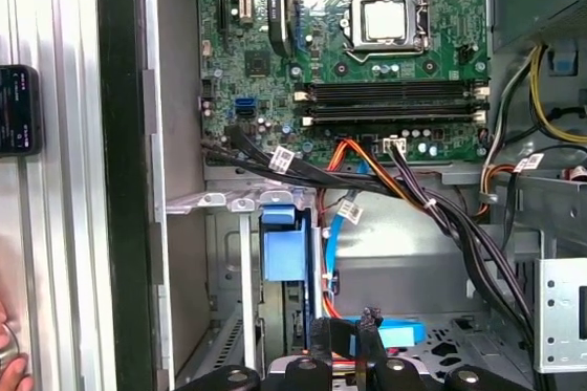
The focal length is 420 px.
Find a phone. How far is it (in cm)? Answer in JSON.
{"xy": [12, 111], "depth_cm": 36.0}
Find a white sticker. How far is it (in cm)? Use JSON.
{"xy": [350, 211], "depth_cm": 32.1}
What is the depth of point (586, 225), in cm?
22.6
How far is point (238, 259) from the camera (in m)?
0.37
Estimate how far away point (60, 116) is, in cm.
37.4
